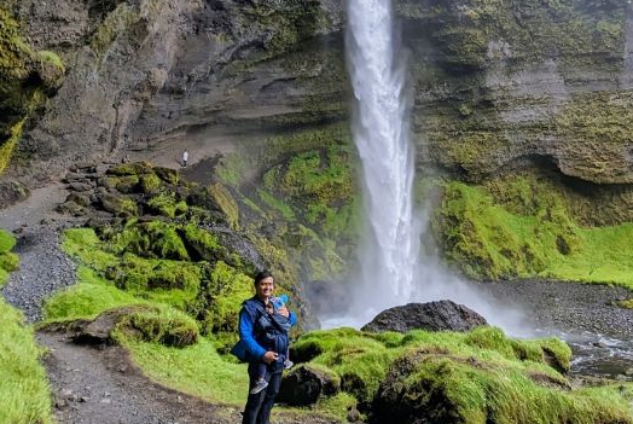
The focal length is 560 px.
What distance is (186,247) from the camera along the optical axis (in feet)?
69.3

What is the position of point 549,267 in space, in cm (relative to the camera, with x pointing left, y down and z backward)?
(-1884, 449, -4453)

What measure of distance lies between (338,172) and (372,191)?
375 cm

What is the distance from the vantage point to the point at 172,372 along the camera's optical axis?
33.4 ft

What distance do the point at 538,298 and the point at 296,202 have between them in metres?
19.6

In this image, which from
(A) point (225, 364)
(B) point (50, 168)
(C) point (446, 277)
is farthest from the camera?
(C) point (446, 277)

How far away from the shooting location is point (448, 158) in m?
49.1

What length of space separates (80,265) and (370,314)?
18726 mm

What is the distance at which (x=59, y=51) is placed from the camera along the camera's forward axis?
20.8 metres

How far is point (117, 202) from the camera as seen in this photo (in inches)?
1048

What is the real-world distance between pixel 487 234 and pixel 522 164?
830cm

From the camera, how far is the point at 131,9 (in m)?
29.5

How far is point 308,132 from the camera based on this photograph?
47.5 meters

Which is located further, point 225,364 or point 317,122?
point 317,122

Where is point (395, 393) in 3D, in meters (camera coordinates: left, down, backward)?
(-1.12, 2.53, -7.98)

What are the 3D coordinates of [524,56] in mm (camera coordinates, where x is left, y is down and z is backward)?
(-18000, -13443, -46554)

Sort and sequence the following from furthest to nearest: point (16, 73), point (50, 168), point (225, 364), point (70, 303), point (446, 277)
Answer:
point (446, 277) → point (50, 168) → point (16, 73) → point (70, 303) → point (225, 364)

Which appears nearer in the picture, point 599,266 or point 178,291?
point 178,291

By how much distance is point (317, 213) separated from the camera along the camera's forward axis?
146ft

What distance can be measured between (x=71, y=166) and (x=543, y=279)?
110 feet

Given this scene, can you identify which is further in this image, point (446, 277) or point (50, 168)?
point (446, 277)

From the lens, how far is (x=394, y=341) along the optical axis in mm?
13485

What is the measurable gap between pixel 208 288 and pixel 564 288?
29756 millimetres
